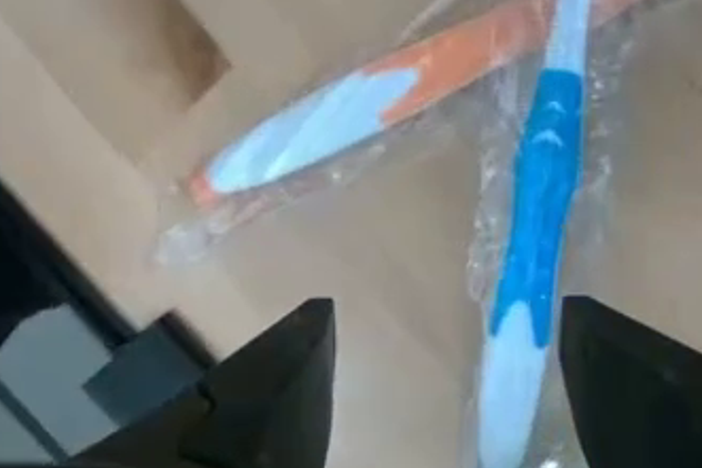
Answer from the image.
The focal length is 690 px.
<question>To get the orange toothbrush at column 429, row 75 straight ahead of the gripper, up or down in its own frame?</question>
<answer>In gripper coordinates, the vertical direction toward the orange toothbrush at column 429, row 75 is up.</answer>
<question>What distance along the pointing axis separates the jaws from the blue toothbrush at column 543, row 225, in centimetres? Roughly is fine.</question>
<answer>Approx. 3 cm.</answer>
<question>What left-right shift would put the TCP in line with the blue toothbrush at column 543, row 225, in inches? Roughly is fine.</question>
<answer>Roughly 1 in to the right for the blue toothbrush at column 543, row 225.</answer>
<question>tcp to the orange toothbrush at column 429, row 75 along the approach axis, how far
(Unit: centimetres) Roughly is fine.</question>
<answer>The orange toothbrush at column 429, row 75: 5 cm.</answer>
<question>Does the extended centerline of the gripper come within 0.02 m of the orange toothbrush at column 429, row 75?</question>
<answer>no</answer>
